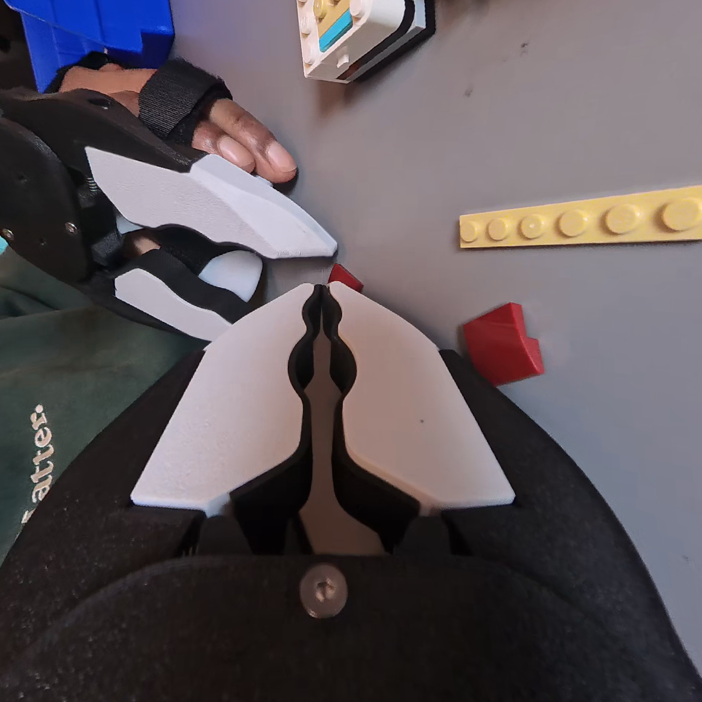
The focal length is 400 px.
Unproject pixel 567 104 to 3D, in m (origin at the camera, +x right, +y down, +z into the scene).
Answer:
(0.041, -0.048, 0.075)

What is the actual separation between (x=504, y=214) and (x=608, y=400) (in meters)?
0.044

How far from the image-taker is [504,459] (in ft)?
0.245

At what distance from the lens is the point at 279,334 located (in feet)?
0.330

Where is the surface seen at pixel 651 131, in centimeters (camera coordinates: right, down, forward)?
(5.0, -3.7, 6.7)

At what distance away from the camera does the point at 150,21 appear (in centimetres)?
25.7

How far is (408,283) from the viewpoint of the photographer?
125mm

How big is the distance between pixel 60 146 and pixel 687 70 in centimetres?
17.1

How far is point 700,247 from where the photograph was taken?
6.6 centimetres

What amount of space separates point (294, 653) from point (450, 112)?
4.33 inches

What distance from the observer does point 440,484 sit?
0.070 meters

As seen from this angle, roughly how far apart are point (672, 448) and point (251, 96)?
8.38 inches

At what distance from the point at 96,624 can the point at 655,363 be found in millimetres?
94

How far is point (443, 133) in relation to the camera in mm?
100

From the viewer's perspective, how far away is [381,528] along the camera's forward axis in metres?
0.077

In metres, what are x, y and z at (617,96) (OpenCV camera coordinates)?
(0.046, -0.045, 0.069)

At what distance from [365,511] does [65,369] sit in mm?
297

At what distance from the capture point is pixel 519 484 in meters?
0.071
